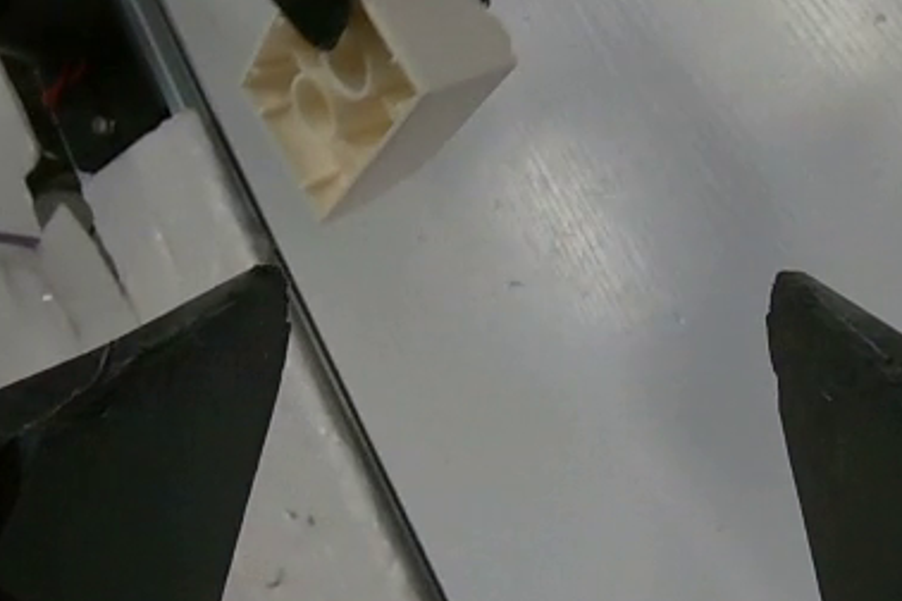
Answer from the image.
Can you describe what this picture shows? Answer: Two dark gripper fingers reach in from the sides over a light grey surface, with a cream-coloured toy-style block near the top and a dark tip touching or overlapping it.
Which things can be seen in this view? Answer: A cream-coloured hollow block, dark gripper fingers, a pale tabletop with a dark edge line, and some whitish material at the left are in view.
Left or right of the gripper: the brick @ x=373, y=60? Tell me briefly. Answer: Easy: left.
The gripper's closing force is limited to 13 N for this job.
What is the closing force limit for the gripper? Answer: The closing force limit is 13 N.
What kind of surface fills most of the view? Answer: It is a smooth, light grey surface with some shiny reflections.
